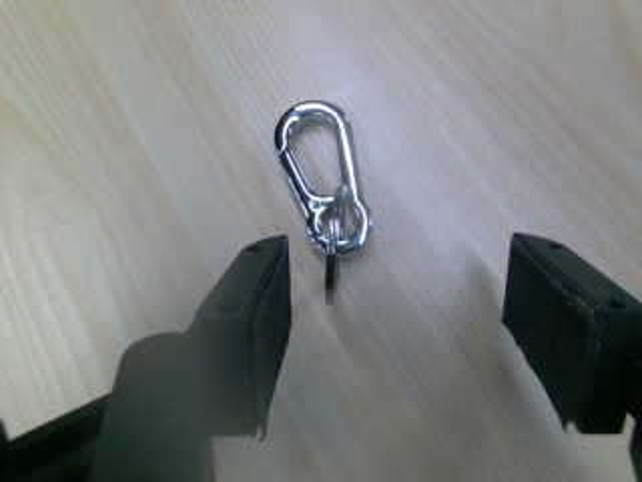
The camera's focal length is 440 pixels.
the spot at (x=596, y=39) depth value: 5.0 inches.
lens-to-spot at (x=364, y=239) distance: 4.9 inches.
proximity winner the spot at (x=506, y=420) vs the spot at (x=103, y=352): The spot at (x=506, y=420).
